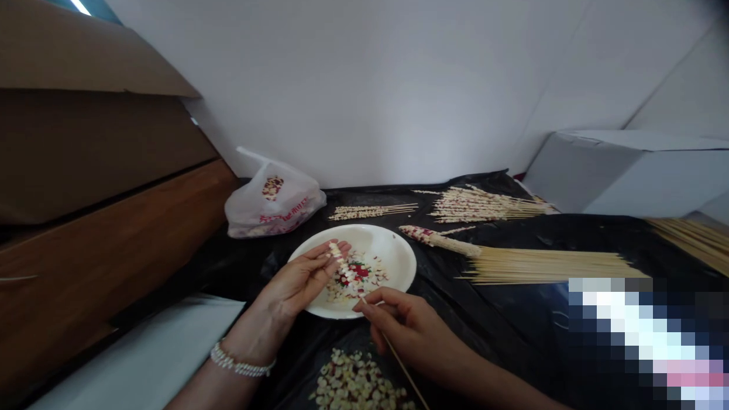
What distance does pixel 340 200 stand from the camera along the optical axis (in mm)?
603

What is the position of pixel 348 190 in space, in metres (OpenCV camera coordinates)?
(-0.058, -0.070, 0.660)

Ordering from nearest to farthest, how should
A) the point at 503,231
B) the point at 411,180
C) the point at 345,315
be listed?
the point at 345,315 < the point at 503,231 < the point at 411,180

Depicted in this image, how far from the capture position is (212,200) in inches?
20.14

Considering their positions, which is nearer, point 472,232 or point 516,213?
point 472,232

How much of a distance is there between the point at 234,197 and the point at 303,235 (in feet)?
0.645

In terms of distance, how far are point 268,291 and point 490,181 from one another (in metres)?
0.694

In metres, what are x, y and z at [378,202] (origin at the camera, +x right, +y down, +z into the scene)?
(0.043, -0.008, 0.565)

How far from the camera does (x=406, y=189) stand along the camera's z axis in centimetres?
63.4

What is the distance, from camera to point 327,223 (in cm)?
51.4

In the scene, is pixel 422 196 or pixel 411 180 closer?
pixel 422 196

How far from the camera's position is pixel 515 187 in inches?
21.41

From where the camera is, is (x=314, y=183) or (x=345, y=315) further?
(x=314, y=183)

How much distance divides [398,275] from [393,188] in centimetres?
42.3

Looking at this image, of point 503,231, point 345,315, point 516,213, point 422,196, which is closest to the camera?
point 345,315

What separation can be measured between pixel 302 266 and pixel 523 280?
35.8cm

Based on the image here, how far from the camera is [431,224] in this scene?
0.460 m

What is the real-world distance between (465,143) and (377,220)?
1.336 ft

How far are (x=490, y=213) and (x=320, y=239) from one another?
0.425 meters

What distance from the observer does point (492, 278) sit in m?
0.306

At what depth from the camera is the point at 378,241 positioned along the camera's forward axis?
380 mm

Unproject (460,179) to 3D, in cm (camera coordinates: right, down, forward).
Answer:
(33.8, -11.7, 63.0)

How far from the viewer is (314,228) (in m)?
0.503
